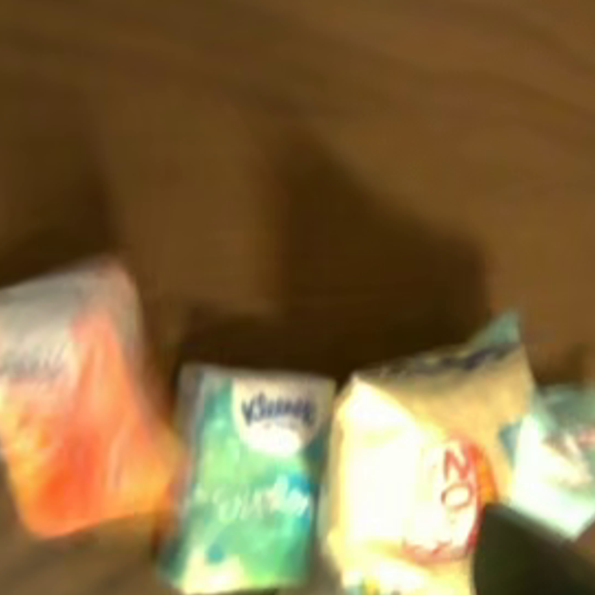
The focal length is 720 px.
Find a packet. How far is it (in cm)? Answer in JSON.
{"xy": [36, 352], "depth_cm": 18.9}
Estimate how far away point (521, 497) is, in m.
0.325
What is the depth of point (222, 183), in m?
0.258
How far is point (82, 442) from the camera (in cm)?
19.4
